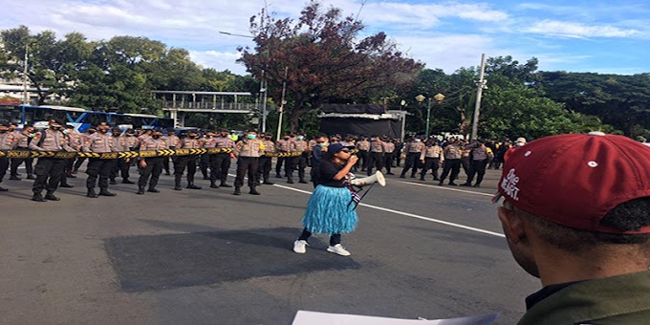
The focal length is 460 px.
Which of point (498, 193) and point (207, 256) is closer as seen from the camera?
point (498, 193)

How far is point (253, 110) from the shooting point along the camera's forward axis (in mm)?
32781

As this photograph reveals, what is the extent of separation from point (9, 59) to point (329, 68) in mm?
40257

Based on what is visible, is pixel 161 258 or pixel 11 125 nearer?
pixel 161 258

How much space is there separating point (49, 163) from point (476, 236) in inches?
335

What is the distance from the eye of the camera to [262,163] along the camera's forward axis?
13.5 m

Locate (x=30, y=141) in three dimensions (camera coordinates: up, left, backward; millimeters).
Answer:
(483, 6928, -10773)

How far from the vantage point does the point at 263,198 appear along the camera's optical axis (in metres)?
10.9

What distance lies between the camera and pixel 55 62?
50000 mm

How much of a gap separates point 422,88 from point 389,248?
1186 inches

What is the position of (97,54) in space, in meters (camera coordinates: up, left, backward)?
(12.72, 26.61, -53.75)

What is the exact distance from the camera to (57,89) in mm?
46375

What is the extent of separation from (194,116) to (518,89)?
40447mm

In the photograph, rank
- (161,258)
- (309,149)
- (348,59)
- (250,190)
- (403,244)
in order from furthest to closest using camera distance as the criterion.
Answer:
(348,59) > (309,149) > (250,190) > (403,244) > (161,258)

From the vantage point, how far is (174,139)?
1378 cm

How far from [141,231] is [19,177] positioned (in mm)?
8185

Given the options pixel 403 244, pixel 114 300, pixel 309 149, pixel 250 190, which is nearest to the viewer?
pixel 114 300

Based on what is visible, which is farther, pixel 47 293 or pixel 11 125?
pixel 11 125

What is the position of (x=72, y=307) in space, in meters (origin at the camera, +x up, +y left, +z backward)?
(-1.26, 2.20, -4.00)

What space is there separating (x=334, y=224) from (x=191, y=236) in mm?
2243

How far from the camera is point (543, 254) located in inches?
48.4

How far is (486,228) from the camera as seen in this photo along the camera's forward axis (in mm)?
8227

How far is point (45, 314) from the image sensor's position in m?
3.82
